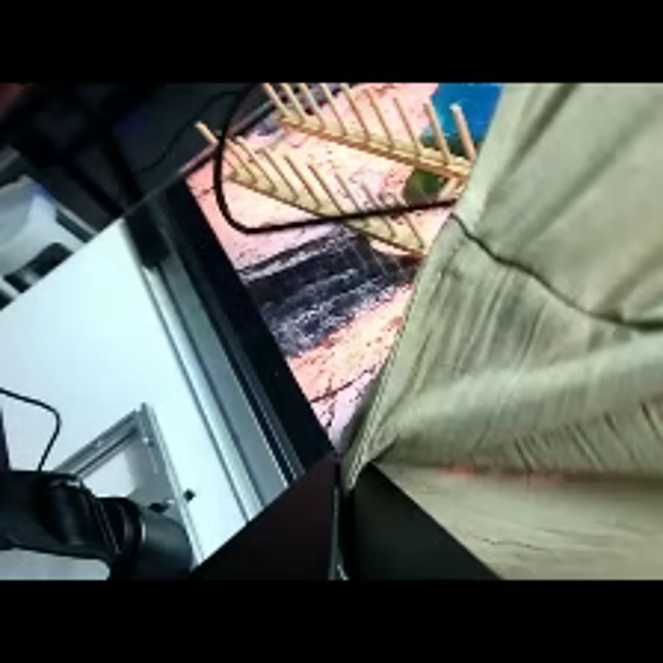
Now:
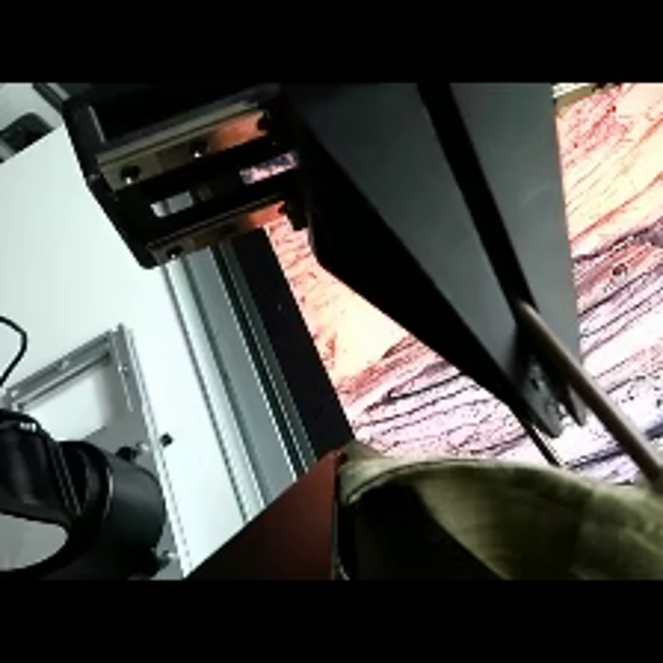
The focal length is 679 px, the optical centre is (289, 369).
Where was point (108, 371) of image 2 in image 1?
[136, 444]
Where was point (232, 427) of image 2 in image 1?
[244, 479]
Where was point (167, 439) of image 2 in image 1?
[189, 494]
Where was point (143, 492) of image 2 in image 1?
[172, 538]
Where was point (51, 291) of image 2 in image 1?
[85, 384]
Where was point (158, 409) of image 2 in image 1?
[180, 471]
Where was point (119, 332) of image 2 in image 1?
[143, 411]
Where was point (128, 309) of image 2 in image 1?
[151, 391]
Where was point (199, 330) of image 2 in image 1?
[212, 401]
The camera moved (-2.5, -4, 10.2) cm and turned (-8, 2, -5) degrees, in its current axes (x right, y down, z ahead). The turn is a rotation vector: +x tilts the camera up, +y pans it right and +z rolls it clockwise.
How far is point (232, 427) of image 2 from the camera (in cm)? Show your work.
Same point in image 1: (244, 479)
Lens distortion: small
Corrected for the turn = (244, 479) rotated by (8, -2, 5) degrees = (216, 378)
Shift in y = 378 - 427 = -49 px
Pixels from centre = 378 - 369 = 9 px
Depth = (focal length × move down - pixels from centre × move ahead) / shift = (679 × (-4) - 9 × 10.2) / (-49) = (-2716 - 91.8) / (-49) = -2807.8 / (-49) = 57.3 cm
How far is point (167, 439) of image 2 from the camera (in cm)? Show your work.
Same point in image 1: (189, 494)
Lens distortion: small
Corrected for the turn = (189, 494) rotated by (8, -2, 5) degrees = (160, 388)
Shift in y = 388 - 439 = -51 px
Pixels from centre = 388 - 369 = 19 px
Depth = (focal length × move down - pixels from centre × move ahead) / shift = (679 × (-4) - 19 × 10.2) / (-51) = (-2716 - 193.8) / (-51) = -2909.8 / (-51) = 57.1 cm
